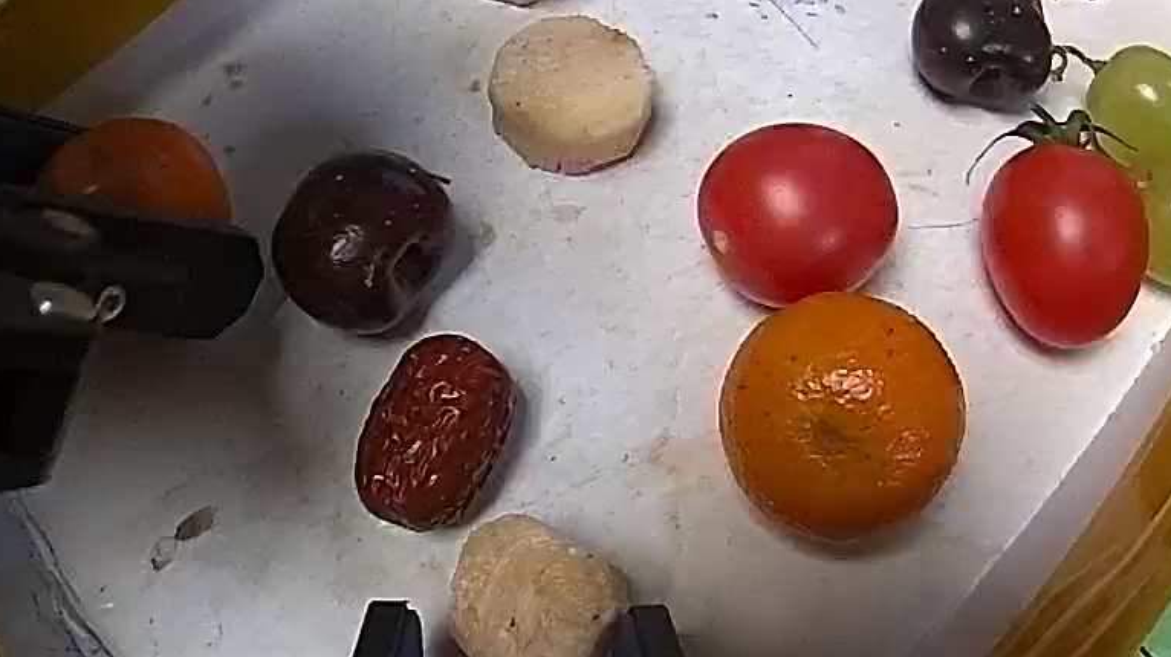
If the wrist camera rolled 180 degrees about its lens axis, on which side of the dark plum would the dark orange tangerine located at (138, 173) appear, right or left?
right
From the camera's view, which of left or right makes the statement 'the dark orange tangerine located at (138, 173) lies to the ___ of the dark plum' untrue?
right
